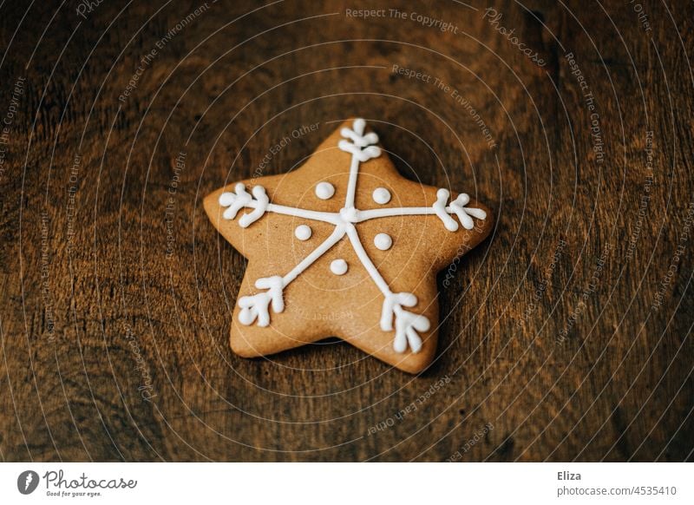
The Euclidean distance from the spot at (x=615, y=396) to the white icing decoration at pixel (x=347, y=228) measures 9 cm.
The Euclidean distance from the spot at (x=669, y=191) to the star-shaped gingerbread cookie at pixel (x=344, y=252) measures 10 cm.
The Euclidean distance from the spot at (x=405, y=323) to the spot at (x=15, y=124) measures 14 cm.
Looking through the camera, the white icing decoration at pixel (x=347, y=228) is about 28 cm away.
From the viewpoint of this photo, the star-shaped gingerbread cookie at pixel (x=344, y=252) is 28 cm away.
